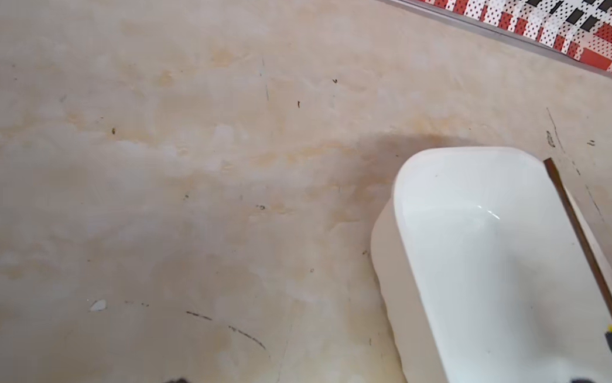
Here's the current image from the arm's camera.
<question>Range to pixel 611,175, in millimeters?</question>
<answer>416</answer>
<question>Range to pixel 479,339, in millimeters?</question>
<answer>265</answer>
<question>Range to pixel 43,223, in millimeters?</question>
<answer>232</answer>
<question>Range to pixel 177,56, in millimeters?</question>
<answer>311</answer>
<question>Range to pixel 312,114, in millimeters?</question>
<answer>324</answer>
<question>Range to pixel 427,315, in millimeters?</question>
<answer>194</answer>
